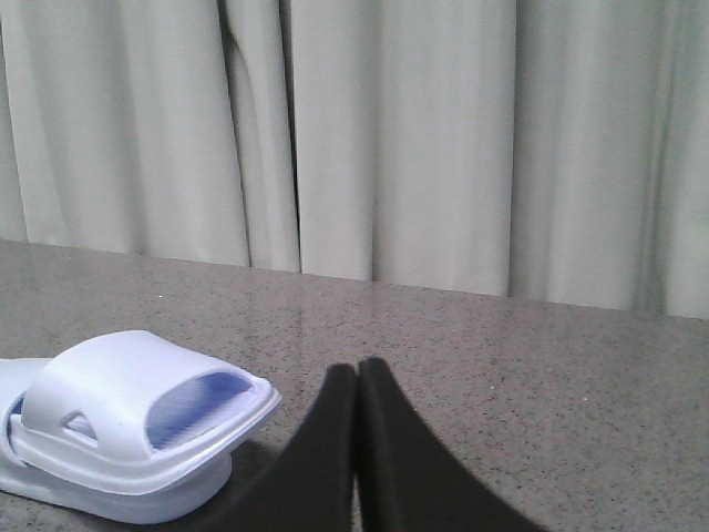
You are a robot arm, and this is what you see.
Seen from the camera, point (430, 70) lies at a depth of 61.4 cm.
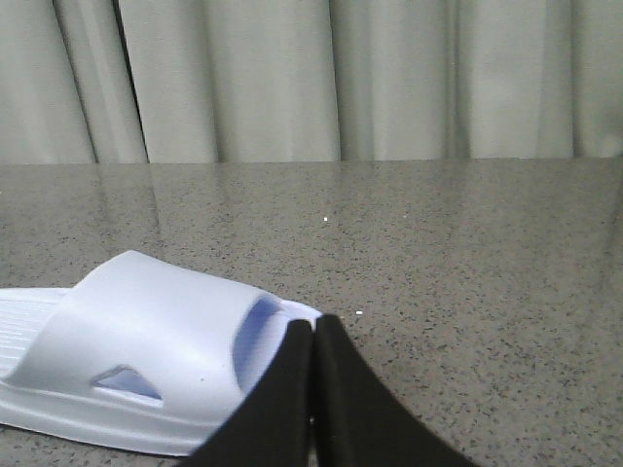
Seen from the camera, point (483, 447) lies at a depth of 20.0 cm.
